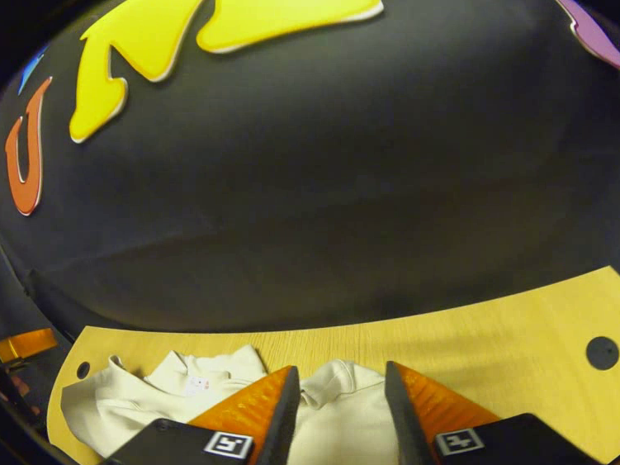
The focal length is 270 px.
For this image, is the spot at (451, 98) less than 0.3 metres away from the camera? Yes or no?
yes
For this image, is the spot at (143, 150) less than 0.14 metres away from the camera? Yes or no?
no
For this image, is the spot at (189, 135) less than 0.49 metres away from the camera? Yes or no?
yes
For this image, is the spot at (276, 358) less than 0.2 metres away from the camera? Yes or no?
no
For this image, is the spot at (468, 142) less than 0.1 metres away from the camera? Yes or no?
no
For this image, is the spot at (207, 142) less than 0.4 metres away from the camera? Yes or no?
yes
